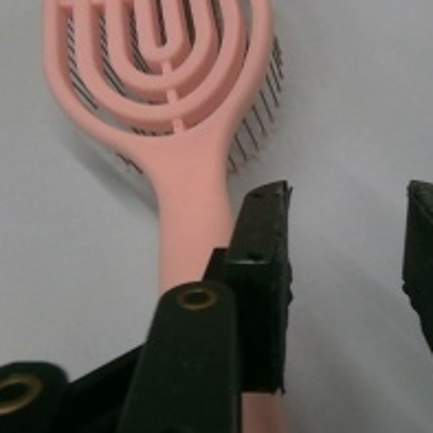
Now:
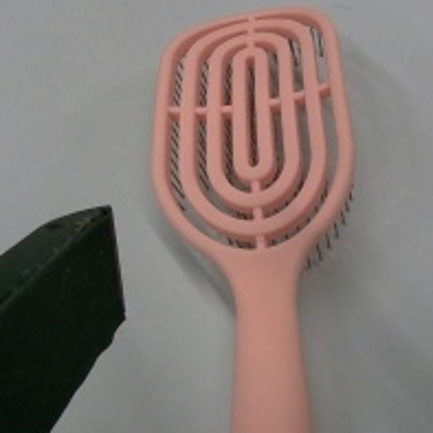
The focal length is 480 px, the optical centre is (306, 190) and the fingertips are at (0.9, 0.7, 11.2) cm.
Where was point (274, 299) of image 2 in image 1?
[199, 181]
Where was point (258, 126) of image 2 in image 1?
[163, 6]
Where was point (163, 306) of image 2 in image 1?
[87, 228]
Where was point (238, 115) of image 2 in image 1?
[140, 0]
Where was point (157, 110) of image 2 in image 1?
[46, 7]
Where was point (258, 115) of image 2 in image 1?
out of view
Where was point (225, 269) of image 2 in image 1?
[142, 161]
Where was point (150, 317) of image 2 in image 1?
[74, 241]
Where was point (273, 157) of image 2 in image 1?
[183, 33]
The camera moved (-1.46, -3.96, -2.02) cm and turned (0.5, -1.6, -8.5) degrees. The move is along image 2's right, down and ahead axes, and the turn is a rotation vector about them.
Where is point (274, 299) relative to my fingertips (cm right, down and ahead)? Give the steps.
Match in image 1: (199, 181)
Lens distortion: small
With the camera's turn undone = (199, 181) rotated by (-0.5, 1.6, 8.5) degrees = (215, 171)
Parallax in y = 171 - 299 = -128 px
Pixels from centre = 171 - 190 = -19 px
Depth = (focal length · move down - pixels from centre · move ahead) / parallax = (480 · (-3.96) - (-19) · (-2.02)) / (-128) = (-1900.8 - 38.38) / (-128) = -1939.18 / (-128) = 15.1 cm
Right of the camera = (x - centre x) · depth / focal length = (274 - 306) · 15.1 / 480 = -1.0 cm
Down from the camera = (y - centre y) · depth / focal length = (299 - 190) · 15.1 / 480 = 3.4 cm
Offset = (right, down, depth) - fingertips = (-1.0, 3.4, 15.1) - (0.9, 0.7, 11.2) = (-1.9, 2.7, 3.9) cm
Would closing now pinch that exact spot? no
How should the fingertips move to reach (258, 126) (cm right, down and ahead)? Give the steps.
Match in image 1: (163, 6)
Lens distortion: small
With the camera's turn undone = (163, 6) rotated by (-0.5, 1.6, 8.5) degrees = (206, -6)
Parallax in y = -6 - 126 = -132 px
Pixels from centre = -6 - 190 = -196 px
Depth = (focal length · move down - pixels from centre · move ahead) / parallax = (480 · (-3.96) - (-196) · (-2.02)) / (-132) = (-1900.8 - 395.92) / (-132) = -2296.72 / (-132) = 17.4 cm
Right of the camera = (x - centre x) · depth / focal length = (258 - 306) · 17.4 / 480 = -1.7 cm
Down from the camera = (y - centre y) · depth / focal length = (126 - 190) · 17.4 / 480 = -2.3 cm
Offset = (right, down, depth) - fingertips = (-1.7, -2.3, 17.4) - (0.9, 0.7, 11.2) = (-2.6, -3.0, 6.2) cm
Would closing now pinch that exact spot? no
